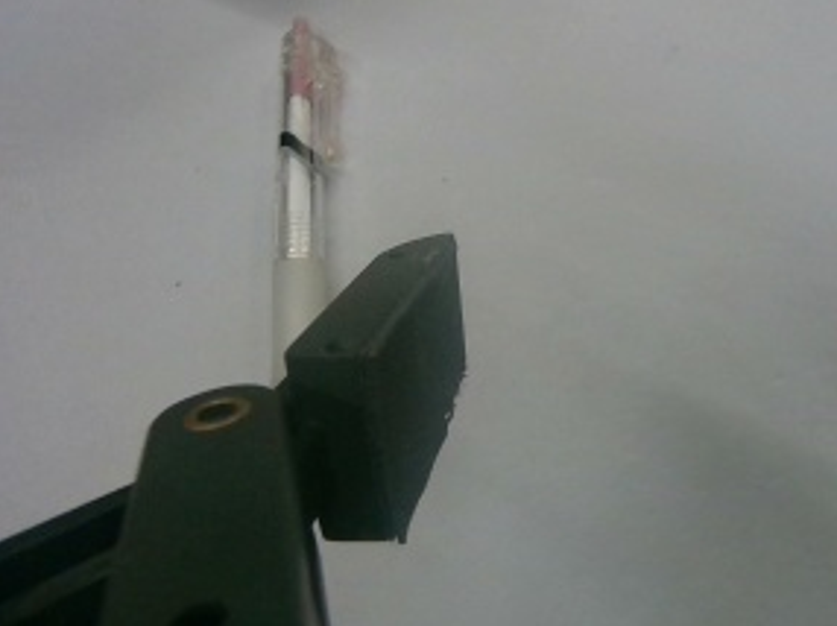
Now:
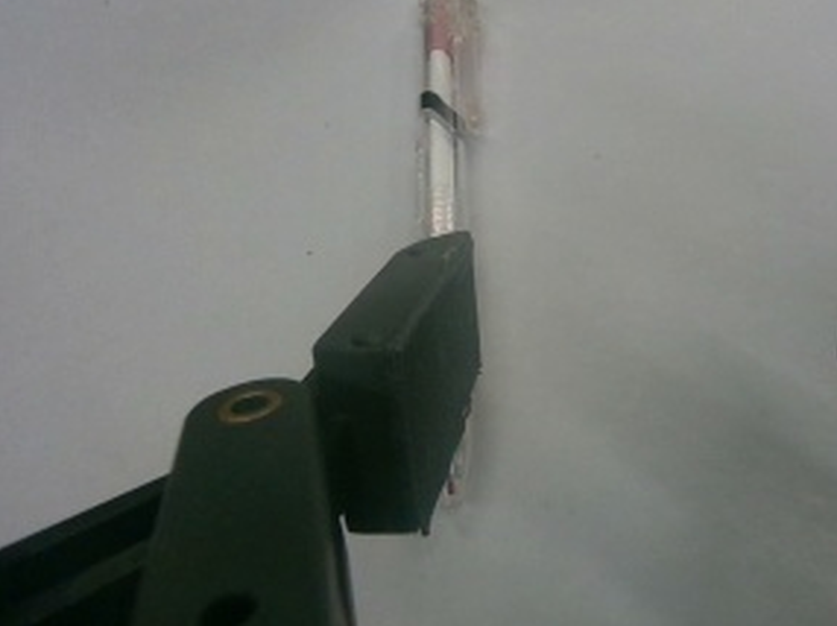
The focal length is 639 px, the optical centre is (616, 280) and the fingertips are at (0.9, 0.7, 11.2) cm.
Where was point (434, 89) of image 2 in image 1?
[292, 130]
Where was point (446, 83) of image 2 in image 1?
[305, 124]
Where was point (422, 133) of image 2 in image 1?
[280, 168]
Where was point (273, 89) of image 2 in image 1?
[144, 139]
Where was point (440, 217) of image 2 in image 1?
[294, 241]
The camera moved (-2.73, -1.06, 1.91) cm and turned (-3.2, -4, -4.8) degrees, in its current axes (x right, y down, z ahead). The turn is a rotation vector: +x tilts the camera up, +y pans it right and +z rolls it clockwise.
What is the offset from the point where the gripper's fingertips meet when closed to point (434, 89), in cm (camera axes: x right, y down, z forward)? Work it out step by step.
In image 1: (292, 130)
Lens distortion: small
With the camera's turn undone = (292, 130) rotated by (3.2, 4, 4.8) degrees = (356, 73)
Shift in x = 356 - 434 = -78 px
Pixels from centre = 356 - 616 = -260 px
Depth = (focal length * move right - pixels from centre * move ahead) / shift = (639 * (-2.73) - (-260) * 1.91) / (-78) = (-1744.47 - (-496.6)) / (-78) = -1247.87 / (-78) = 16.0 cm
Right of the camera = (x - centre x) * depth / focal length = (434 - 616) * 16.0 / 639 = -4.6 cm
Down from the camera = (y - centre y) * depth / focal length = (89 - 280) * 16.0 / 639 = -4.8 cm
Offset = (right, down, depth) - fingertips = (-4.6, -4.8, 16.0) - (0.9, 0.7, 11.2) = (-5.5, -5.5, 4.8) cm
Between the fingers? no
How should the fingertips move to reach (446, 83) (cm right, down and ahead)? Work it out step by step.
In image 1: (305, 124)
Lens distortion: small
With the camera's turn undone = (305, 124) rotated by (3.2, 4, 4.8) degrees = (369, 68)
Shift in x = 369 - 446 = -77 px
Pixels from centre = 369 - 616 = -247 px
Depth = (focal length * move right - pixels from centre * move ahead) / shift = (639 * (-2.73) - (-247) * 1.91) / (-77) = (-1744.47 - (-471.77)) / (-77) = -1272.7 / (-77) = 16.5 cm
Right of the camera = (x - centre x) * depth / focal length = (446 - 616) * 16.5 / 639 = -4.4 cm
Down from the camera = (y - centre y) * depth / focal length = (83 - 280) * 16.5 / 639 = -5.1 cm
Offset = (right, down, depth) - fingertips = (-4.4, -5.1, 16.5) - (0.9, 0.7, 11.2) = (-5.3, -5.8, 5.3) cm
Between the fingers? no
